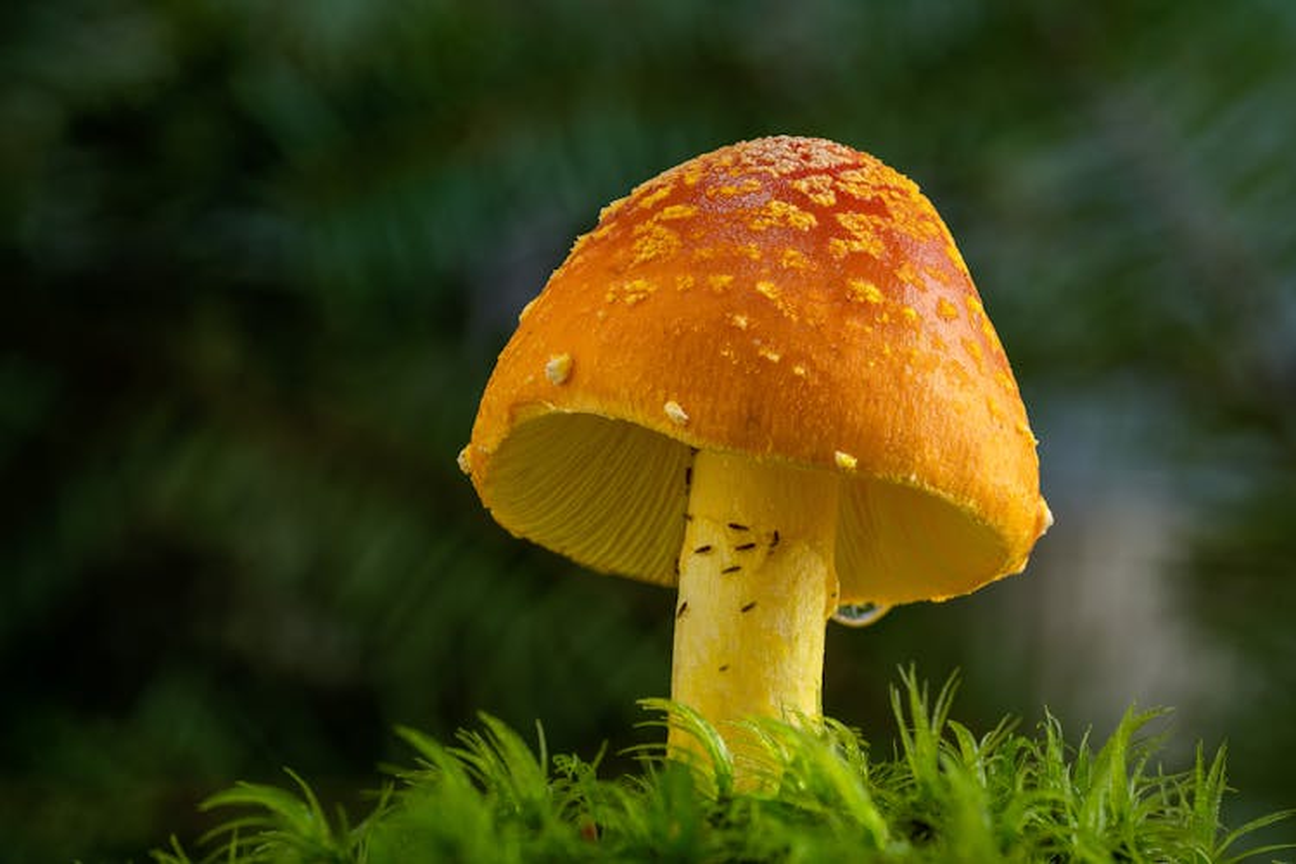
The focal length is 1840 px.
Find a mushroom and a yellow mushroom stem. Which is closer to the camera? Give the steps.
Mushroom: at (766, 417), depth: about 18.7 cm
Yellow mushroom stem: at (754, 593), depth: about 20.9 cm
Comparison: 18.7 < 20.9
Closer to the camera: mushroom
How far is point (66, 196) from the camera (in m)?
0.31
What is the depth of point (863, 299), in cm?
19.3
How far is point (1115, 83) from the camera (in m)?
0.31
